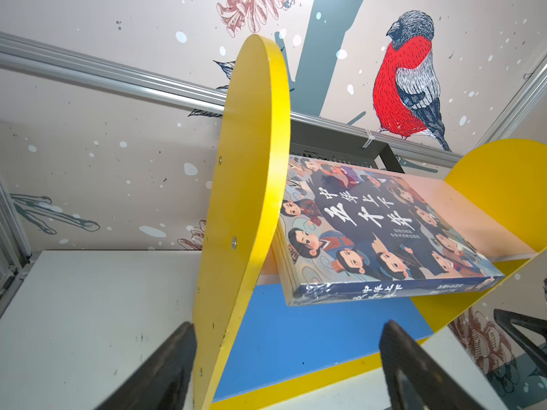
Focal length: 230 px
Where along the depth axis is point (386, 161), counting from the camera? 0.56 meters
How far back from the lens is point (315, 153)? 0.54 meters
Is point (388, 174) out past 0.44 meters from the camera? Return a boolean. false
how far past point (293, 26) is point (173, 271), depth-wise 0.18 meters
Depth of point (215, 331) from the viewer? 0.25 meters
